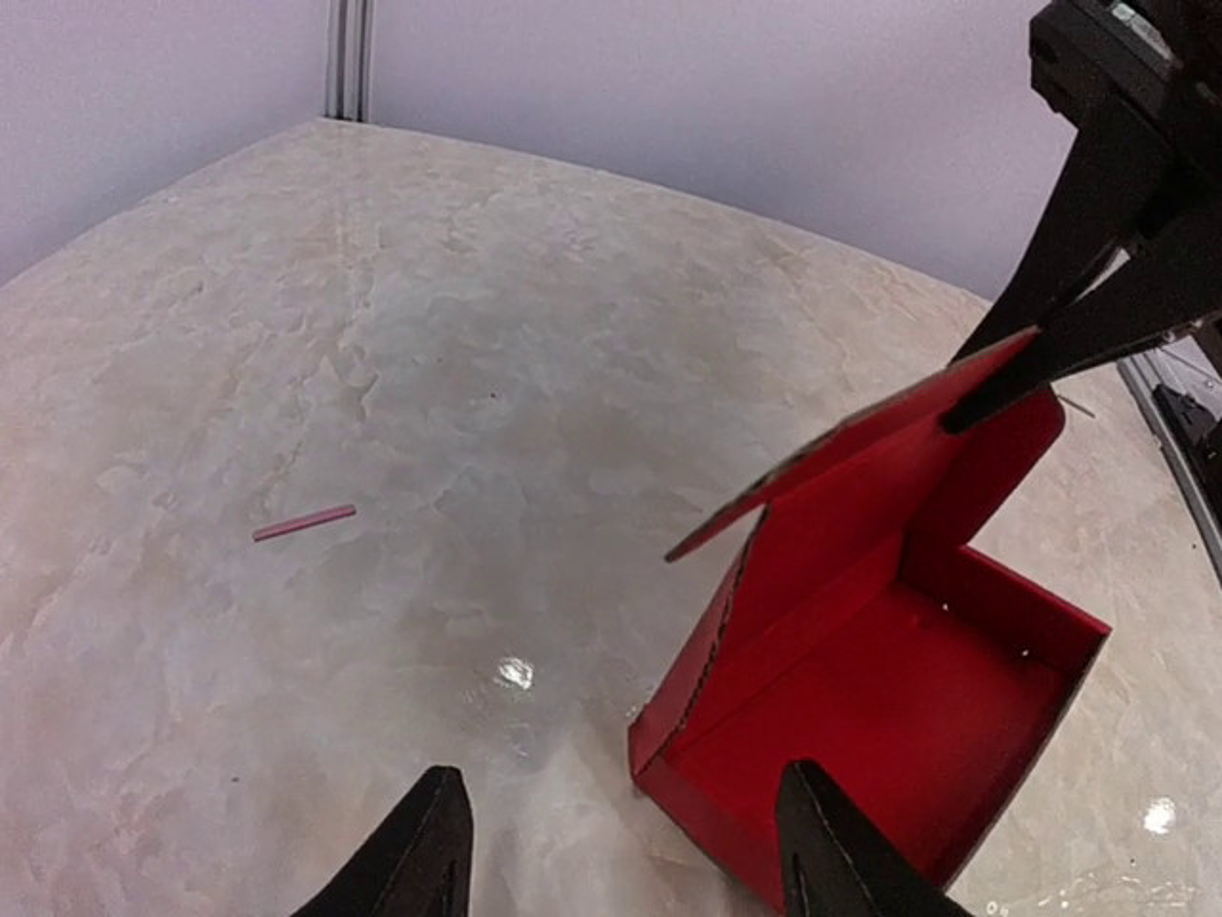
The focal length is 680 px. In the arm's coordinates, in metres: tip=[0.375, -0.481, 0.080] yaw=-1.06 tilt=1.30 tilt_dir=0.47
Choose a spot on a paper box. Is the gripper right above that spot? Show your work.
Paper box: at (863, 644)
Going straight down, the gripper lands at: (576, 884)
Offset right in the picture ≈ 0.088 m
Offset up in the picture ≈ 0.072 m
Picture right, in the arm's axes = (cos(yaw), sin(yaw)) = (cos(-1.06), sin(-1.06)) = (0.489, -0.872)
Picture up, in the arm's axes = (-sin(yaw), cos(yaw)) = (0.872, 0.489)
Move = offset right * picture right + offset up * picture up = 0.088 * (0.489, -0.872) + 0.072 * (0.872, 0.489) = (0.106, -0.042) m
Goal = tip + move = (0.375, -0.481) + (0.106, -0.042) = (0.481, -0.523) m
Distance to move = sqrt(0.106^2 + (-0.042)^2) = 0.114 m
Lined up (within 0.02 m)? 0.114 >= 0.02, so no
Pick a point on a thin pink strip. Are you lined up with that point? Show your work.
Thin pink strip: at (333, 514)
Going straight down, the gripper lands at: (576, 884)
Offset right in the picture ≈ -0.084 m
Offset up in the picture ≈ 0.106 m
Picture right, in the arm's axes = (cos(yaw), sin(yaw)) = (cos(-1.06), sin(-1.06)) = (0.489, -0.872)
Picture up, in the arm's axes = (-sin(yaw), cos(yaw)) = (0.872, 0.489)
Move = offset right * picture right + offset up * picture up = -0.084 * (0.489, -0.872) + 0.106 * (0.872, 0.489) = (0.051, 0.125) m
Goal = tip + move = (0.375, -0.481) + (0.051, 0.125) = (0.426, -0.356) m
Distance to move = sqrt(0.051^2 + 0.125^2) = 0.135 m
Lined up (within 0.02 m)? 0.135 >= 0.02, so no
